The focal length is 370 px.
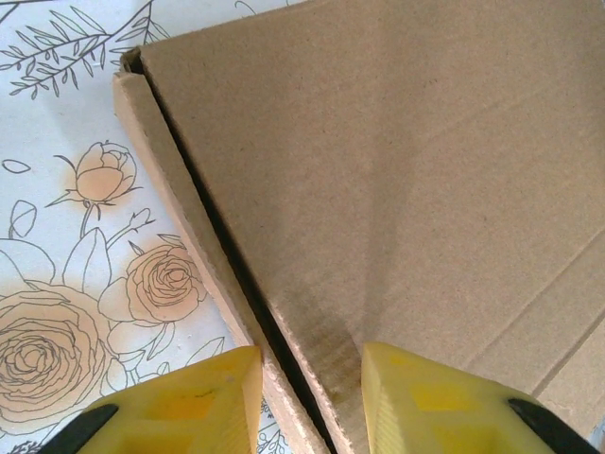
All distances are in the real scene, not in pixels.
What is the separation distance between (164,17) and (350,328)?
0.113 meters

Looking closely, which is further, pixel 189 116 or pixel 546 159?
pixel 546 159

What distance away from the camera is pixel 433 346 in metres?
0.107

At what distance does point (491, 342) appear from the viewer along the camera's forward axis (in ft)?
0.381

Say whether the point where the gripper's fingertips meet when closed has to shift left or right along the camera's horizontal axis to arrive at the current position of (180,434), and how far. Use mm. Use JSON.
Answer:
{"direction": "left", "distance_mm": 22}

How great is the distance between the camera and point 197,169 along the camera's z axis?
0.282 feet

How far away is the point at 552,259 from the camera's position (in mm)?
132

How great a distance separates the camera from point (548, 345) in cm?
12.6

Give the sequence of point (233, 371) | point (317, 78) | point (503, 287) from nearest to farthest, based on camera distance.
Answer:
1. point (233, 371)
2. point (317, 78)
3. point (503, 287)

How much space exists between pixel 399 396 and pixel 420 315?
4.3 cm

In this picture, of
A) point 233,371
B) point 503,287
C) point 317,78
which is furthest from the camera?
point 503,287

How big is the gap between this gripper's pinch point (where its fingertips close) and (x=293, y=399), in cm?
1.2

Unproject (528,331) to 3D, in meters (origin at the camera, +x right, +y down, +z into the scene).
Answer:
(0.075, 0.035, 0.123)

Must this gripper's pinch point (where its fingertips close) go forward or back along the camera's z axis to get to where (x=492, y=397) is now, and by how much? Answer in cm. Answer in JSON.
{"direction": "back", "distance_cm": 3.0}

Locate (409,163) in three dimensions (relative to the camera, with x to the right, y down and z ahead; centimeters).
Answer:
(3.1, -1.9, 10.9)

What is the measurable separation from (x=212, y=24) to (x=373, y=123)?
69 millimetres

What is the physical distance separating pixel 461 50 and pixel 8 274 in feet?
0.515

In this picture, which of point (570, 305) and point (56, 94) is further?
point (570, 305)

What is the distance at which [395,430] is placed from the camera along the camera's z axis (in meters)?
0.060

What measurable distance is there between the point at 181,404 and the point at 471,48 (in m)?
0.139

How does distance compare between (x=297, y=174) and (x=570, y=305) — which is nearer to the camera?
(x=297, y=174)

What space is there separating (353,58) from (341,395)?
0.092 meters

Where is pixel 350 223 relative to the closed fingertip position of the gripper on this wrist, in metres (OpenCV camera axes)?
(0.010, -0.035, 0.005)

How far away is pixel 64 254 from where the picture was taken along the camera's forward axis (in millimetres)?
108

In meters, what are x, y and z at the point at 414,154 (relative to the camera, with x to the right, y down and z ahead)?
(0.033, -0.022, 0.110)

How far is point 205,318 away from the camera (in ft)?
0.425

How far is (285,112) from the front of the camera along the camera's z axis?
0.312ft
